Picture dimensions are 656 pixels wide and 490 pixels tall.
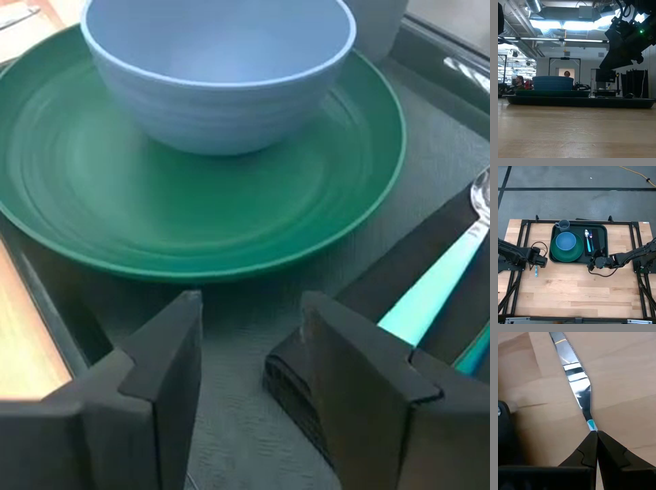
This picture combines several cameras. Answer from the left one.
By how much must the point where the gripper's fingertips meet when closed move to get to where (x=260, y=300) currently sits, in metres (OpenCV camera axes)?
(0.005, 0.010, 0.116)

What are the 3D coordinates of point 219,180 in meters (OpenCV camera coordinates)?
(-0.016, -0.039, 0.267)

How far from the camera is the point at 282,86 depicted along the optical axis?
7.83 inches

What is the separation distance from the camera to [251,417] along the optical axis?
19.0 centimetres

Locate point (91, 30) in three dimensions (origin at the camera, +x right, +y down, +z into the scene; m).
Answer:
(-0.080, -0.112, 0.223)

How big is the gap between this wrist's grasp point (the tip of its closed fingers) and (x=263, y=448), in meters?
0.10

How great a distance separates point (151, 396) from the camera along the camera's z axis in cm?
5.8

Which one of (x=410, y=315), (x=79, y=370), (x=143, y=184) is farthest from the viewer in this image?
(x=143, y=184)

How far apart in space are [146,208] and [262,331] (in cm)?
9.7

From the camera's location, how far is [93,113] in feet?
0.94

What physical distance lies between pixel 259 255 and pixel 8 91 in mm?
187

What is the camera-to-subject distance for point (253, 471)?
0.583 feet

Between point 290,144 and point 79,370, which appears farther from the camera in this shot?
point 290,144

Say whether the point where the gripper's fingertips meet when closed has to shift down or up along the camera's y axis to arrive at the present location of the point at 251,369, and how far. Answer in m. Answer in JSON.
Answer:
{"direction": "down", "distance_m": 0.039}

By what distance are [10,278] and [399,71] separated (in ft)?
1.06

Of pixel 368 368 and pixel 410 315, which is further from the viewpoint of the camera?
pixel 410 315

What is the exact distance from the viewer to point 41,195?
9.39 inches

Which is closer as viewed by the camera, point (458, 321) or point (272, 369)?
point (272, 369)

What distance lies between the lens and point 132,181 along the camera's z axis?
260 millimetres

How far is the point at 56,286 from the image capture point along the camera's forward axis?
21.6 centimetres

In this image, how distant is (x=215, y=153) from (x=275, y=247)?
0.201 feet

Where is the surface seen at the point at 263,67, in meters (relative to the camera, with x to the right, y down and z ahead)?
(0.012, -0.118, 0.291)

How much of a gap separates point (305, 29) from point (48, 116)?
0.17m

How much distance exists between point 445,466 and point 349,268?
19.1cm

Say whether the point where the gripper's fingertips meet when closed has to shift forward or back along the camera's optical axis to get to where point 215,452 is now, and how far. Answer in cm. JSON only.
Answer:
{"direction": "forward", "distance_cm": 7.1}

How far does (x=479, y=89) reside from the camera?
1.109 feet

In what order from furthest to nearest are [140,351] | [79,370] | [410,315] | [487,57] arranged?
[487,57] > [410,315] > [79,370] > [140,351]
